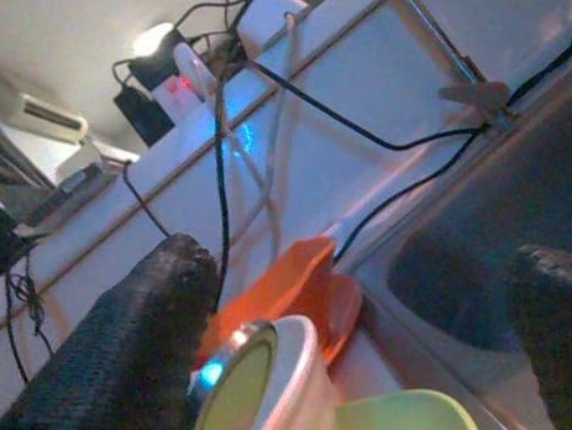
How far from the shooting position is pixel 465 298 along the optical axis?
18.21 inches

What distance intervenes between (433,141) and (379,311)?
28.4 centimetres

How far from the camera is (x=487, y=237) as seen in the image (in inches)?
18.96

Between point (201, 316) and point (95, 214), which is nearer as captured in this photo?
point (201, 316)

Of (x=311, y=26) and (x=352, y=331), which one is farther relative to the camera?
(x=311, y=26)

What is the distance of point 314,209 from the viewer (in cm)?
57.7

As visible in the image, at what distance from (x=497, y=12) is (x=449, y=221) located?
0.274 meters

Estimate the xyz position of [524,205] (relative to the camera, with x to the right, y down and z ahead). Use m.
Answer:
(0.236, -0.009, 0.481)

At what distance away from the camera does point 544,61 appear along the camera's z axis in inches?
22.56

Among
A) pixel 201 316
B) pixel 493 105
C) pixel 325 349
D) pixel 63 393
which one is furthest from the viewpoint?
pixel 493 105

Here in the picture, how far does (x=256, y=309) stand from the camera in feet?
1.455

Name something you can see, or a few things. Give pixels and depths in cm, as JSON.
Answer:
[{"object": "bowl", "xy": [277, 424], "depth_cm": 14.5}]

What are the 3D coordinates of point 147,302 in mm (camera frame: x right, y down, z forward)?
(-21, 13, 77)

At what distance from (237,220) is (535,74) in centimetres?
38.6

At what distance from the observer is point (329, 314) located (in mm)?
371

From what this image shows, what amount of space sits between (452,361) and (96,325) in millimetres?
192

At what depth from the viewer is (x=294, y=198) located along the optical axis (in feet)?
1.888

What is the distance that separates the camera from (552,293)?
82 mm
